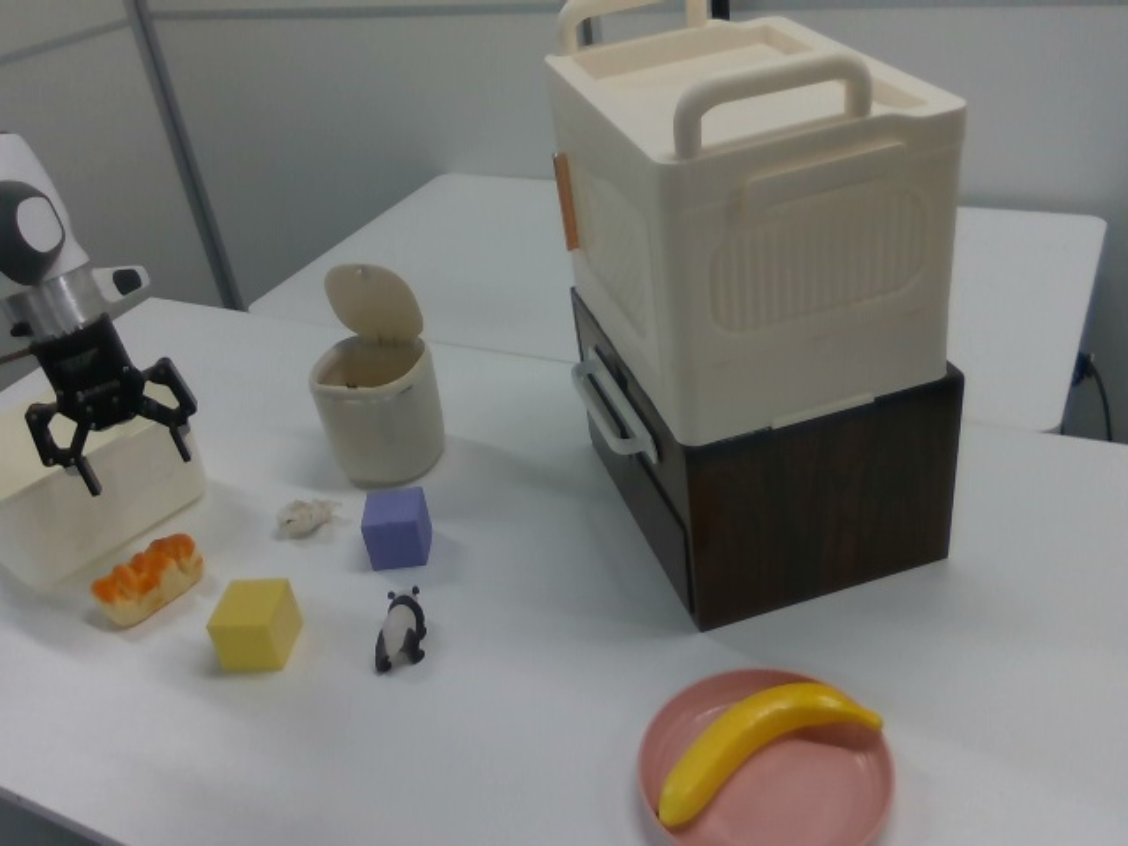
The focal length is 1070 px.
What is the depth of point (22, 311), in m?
0.970
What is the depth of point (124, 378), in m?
1.040
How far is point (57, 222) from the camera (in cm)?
93.9
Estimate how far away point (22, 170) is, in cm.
93.9
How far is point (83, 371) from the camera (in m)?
1.003
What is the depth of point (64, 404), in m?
1.032
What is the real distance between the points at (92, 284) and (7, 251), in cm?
13.2
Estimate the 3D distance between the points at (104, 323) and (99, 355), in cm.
3.2
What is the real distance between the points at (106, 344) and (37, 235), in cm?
14.3
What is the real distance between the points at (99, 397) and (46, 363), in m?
0.059
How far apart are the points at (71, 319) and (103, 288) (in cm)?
4.7
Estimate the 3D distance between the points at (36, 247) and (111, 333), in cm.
14.6
